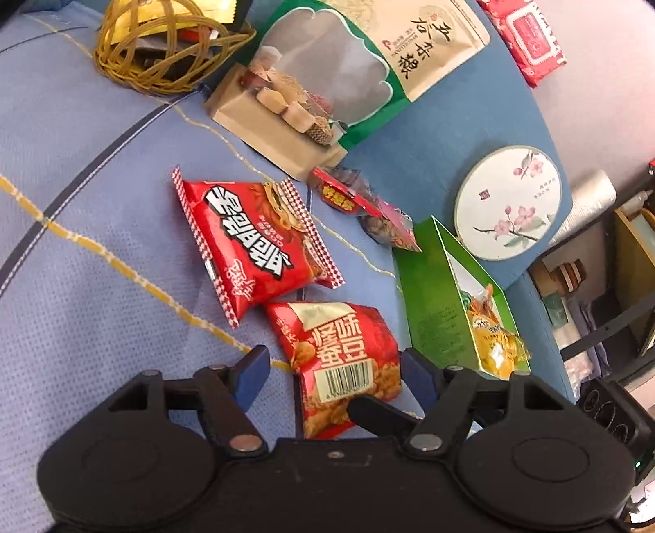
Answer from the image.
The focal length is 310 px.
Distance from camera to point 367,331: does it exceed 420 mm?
no
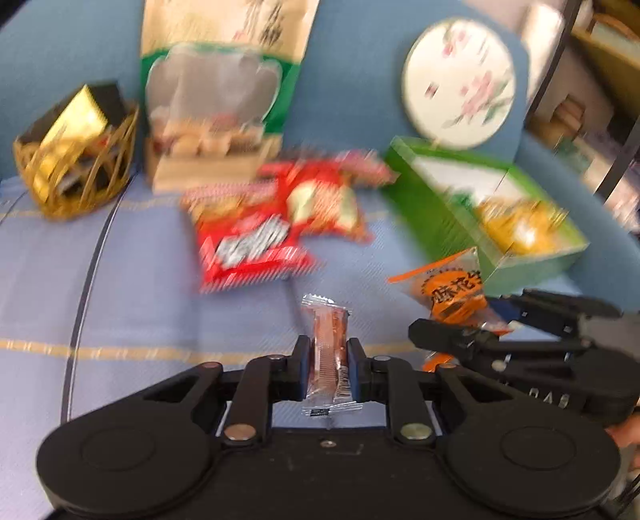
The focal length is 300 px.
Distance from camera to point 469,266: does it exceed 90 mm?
yes
